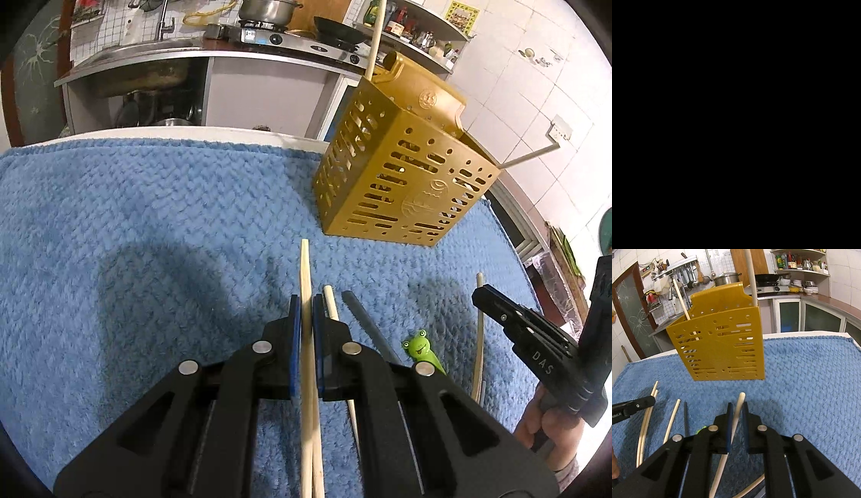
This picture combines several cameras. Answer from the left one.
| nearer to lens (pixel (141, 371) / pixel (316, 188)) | pixel (141, 371) |
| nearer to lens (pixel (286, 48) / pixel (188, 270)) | pixel (188, 270) |
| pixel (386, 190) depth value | 7.1 inches |
